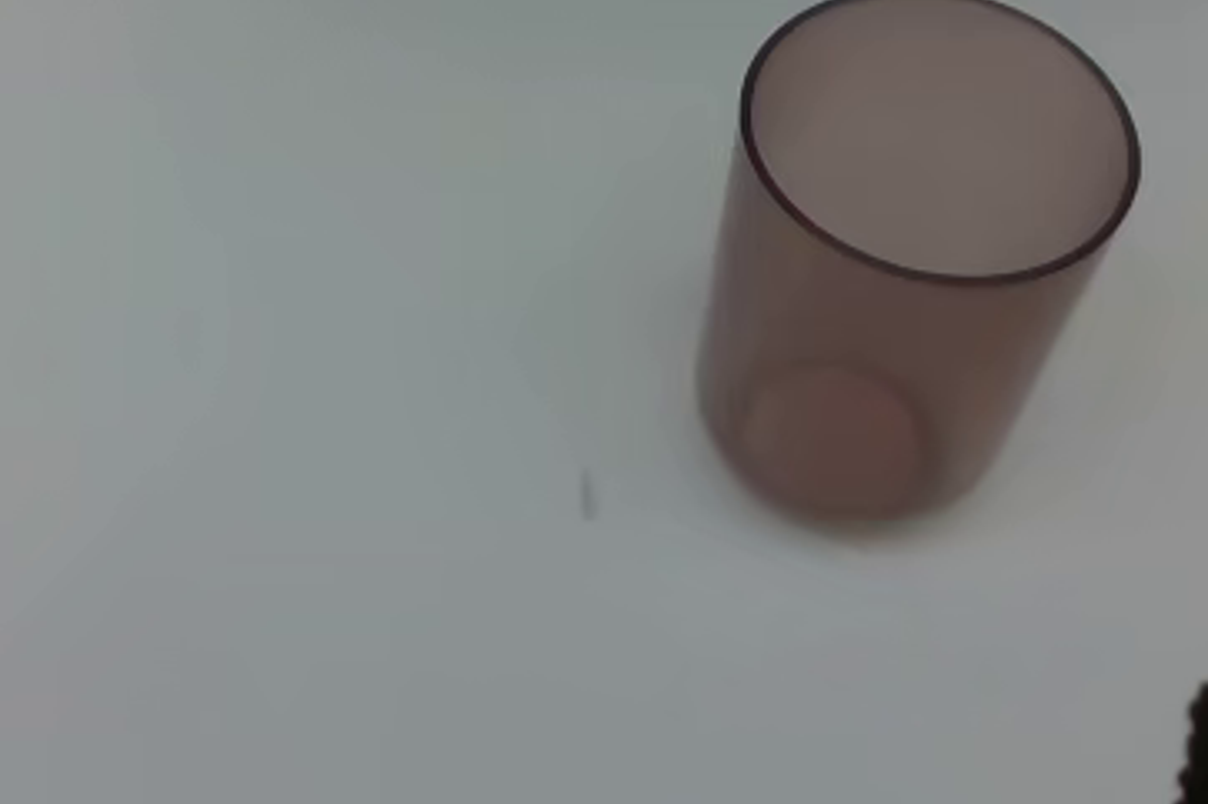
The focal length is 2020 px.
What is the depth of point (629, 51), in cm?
49.2
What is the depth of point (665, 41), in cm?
49.4
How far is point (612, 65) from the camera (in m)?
0.49
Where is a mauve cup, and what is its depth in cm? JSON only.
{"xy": [932, 171], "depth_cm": 39.3}
